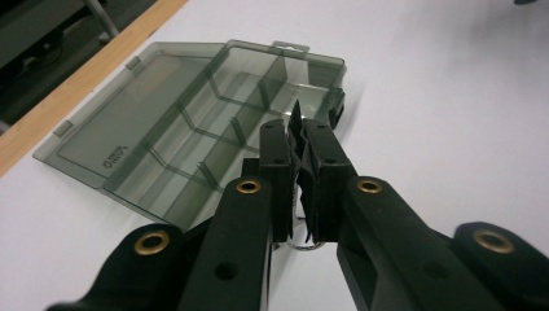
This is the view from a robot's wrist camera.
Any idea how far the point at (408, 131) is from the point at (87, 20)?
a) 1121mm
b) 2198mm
b

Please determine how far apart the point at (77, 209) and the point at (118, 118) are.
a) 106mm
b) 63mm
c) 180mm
a

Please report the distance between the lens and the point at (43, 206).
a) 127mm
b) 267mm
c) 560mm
b

